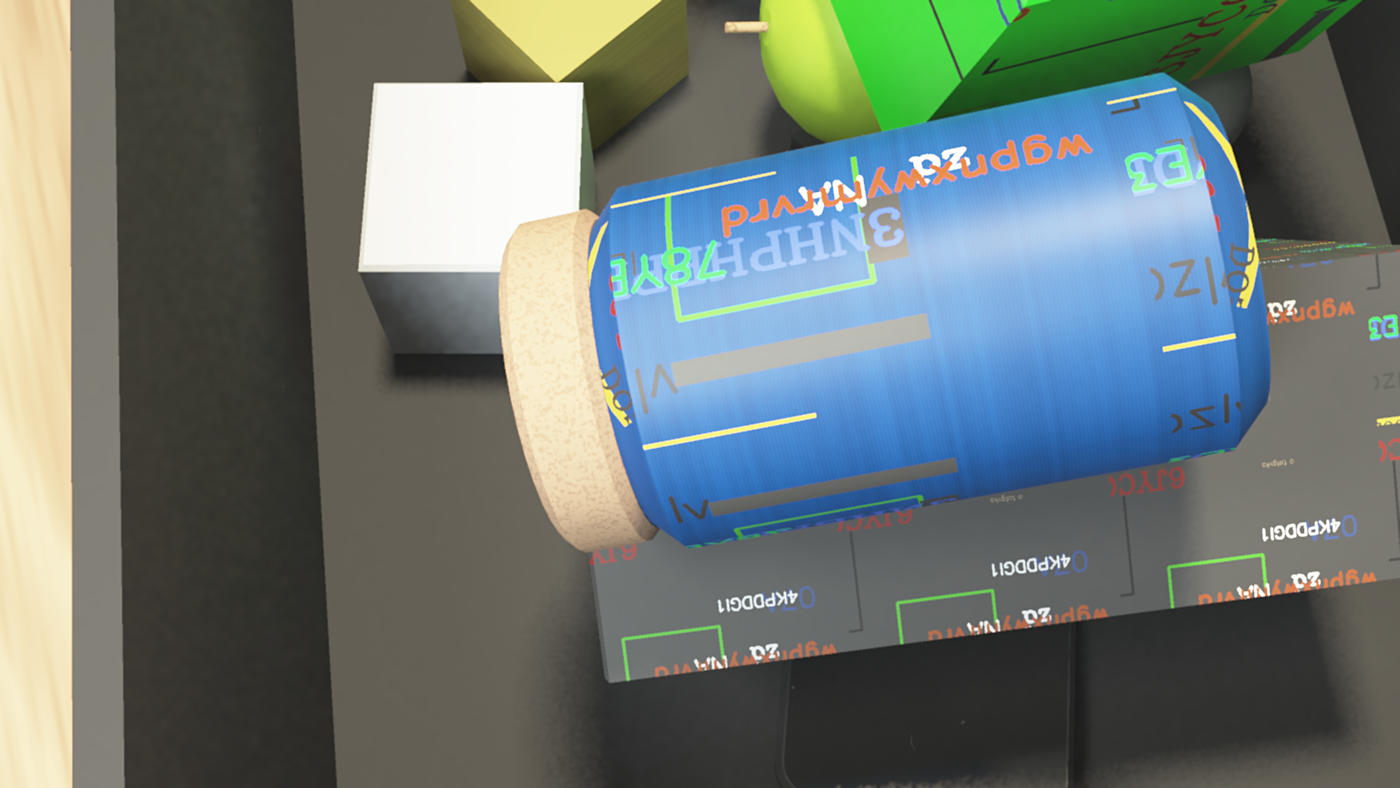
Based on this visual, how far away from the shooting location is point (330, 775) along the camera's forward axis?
427 millimetres

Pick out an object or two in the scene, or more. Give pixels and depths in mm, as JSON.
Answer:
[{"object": "cube", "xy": [462, 200], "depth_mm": 434}]

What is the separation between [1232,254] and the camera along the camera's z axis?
10.78 inches

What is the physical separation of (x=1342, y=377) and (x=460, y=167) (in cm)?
20.6

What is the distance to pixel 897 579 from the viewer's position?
355mm

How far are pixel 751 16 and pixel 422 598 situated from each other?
0.19m

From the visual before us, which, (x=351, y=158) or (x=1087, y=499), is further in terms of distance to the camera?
(x=351, y=158)

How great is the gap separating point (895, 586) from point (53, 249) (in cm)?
26.3

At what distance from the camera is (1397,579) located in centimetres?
44.9

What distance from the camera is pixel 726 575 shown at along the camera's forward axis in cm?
35.4

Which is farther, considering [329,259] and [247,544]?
[329,259]

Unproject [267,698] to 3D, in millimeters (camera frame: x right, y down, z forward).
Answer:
(-87, 62, 370)

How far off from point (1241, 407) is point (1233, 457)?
3.01 inches

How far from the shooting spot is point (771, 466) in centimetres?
28.9

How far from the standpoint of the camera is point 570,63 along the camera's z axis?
1.499 feet

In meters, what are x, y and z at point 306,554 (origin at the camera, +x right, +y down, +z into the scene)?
(-0.093, 0.038, 0.432)

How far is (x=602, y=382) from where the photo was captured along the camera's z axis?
0.29 m

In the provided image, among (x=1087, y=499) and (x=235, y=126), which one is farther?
(x=235, y=126)
